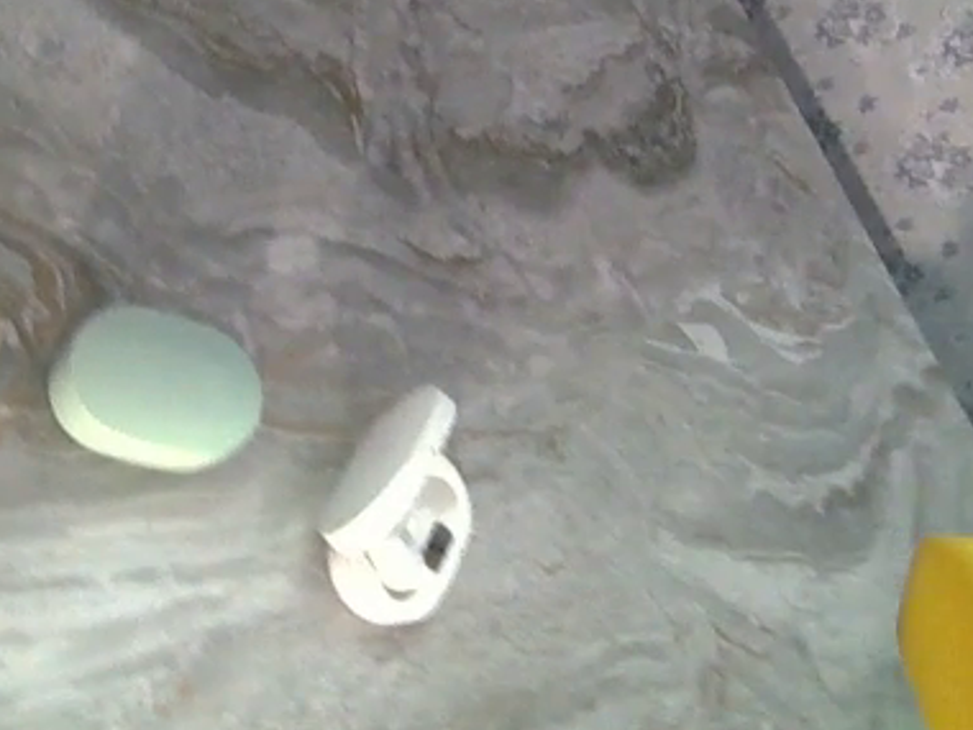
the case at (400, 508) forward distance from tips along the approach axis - 5.9in
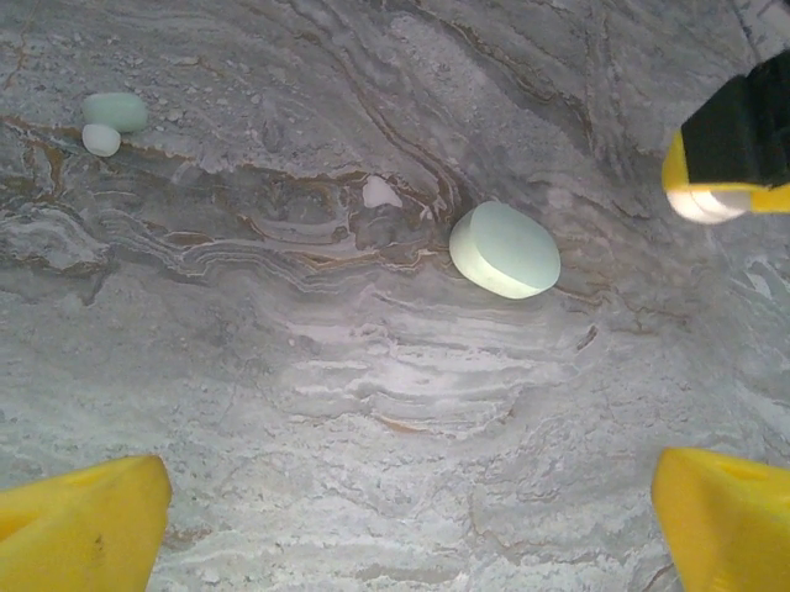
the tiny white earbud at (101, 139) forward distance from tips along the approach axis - 4.5in
